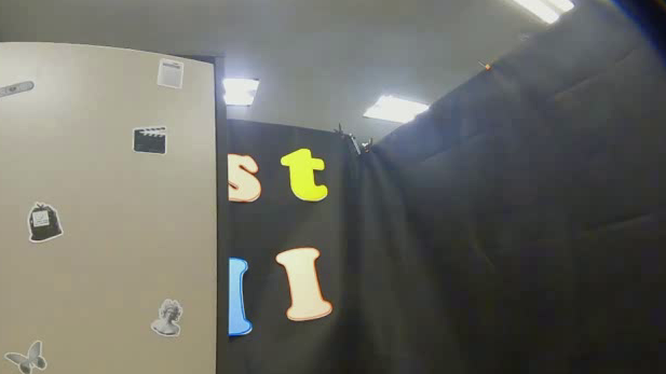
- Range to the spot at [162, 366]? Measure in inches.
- Roughly 11.7 in.
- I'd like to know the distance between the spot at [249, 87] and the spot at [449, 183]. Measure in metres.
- Looks like 2.525 m.
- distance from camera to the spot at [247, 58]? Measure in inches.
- Looks like 103.7 in.
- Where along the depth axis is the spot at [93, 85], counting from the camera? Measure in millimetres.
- Close to 337 mm.
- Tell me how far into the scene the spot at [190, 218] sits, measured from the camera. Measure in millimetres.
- It's about 376 mm away.
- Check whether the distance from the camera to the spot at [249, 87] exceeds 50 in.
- yes
